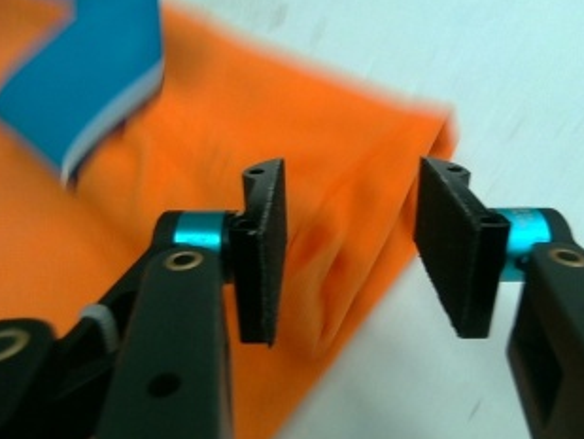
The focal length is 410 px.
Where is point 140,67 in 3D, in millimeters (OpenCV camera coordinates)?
(-78, -79, 218)

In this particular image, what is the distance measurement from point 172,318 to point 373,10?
0.871 feet

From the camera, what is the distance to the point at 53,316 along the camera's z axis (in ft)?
0.52

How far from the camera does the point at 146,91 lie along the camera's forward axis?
215 mm

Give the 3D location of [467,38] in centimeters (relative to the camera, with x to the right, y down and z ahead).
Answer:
(10.5, -10.8, 23.7)

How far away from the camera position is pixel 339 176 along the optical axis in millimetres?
180

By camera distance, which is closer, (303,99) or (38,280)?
(38,280)

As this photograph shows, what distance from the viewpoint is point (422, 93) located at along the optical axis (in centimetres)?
21.2

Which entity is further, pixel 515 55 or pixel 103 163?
pixel 515 55

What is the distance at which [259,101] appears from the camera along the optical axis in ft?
0.70

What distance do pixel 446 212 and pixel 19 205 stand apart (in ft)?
0.63

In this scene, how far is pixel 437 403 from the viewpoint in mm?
126

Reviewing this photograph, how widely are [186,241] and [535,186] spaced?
0.502ft

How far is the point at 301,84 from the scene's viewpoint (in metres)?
0.21

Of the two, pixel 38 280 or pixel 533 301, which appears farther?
pixel 38 280

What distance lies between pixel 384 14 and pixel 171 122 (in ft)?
0.52

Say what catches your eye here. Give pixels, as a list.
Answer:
- collar (78, 93)

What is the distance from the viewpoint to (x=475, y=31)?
24.1cm
